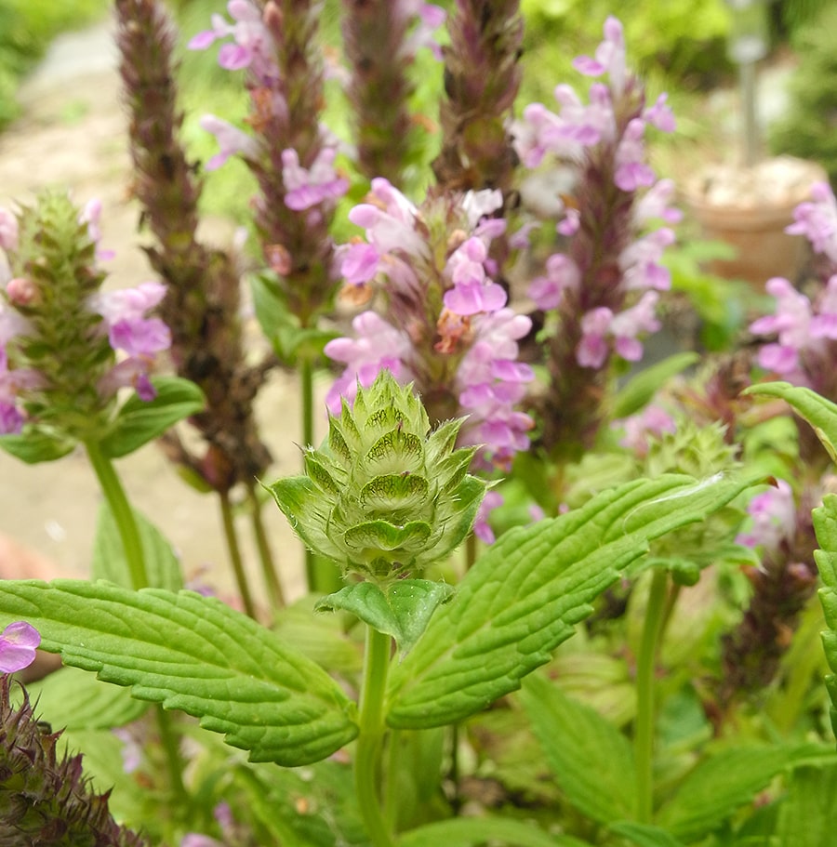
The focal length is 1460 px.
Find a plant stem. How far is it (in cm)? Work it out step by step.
Position in the image: (138, 584)
Edge pixels: (93, 442), (182, 804)
Size in the image = sqrt((182 - 93)^2 + (804 - 442)^2) = 373 px
Physical size ≈ 6.3 cm
Depth = focal length * physical size / size in the image = 1460 * 6.3 / 373 = 24.7 cm
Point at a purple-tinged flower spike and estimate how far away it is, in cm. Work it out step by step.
Position in the image: (599, 237)
Edge pixels: (577, 453), (614, 18)
Size in the image = sqrt((614 - 577)^2 + (453 - 18)^2) = 437 px
Physical size ≈ 7.7 cm
Depth = focal length * physical size / size in the image = 1460 * 7.7 / 437 = 25.7 cm
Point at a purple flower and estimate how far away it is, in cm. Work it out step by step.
Position in the image: (132, 335)
Edge pixels: (131, 288), (140, 398)
Size in the image = sqrt((140 - 131)^2 + (398 - 288)^2) = 110 px
Physical size ≈ 1.8 cm
Depth = focal length * physical size / size in the image = 1460 * 1.8 / 110 = 23.9 cm
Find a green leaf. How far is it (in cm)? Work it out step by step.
Position in the image: (538, 594)
Edge pixels: (390, 711), (719, 474)
Size in the image = sqrt((719 - 390)^2 + (711 - 474)^2) = 405 px
Physical size ≈ 5.3 cm
Depth = focal length * physical size / size in the image = 1460 * 5.3 / 405 = 19.1 cm
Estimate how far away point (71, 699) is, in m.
0.238
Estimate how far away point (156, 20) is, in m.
0.247
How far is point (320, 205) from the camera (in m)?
0.262
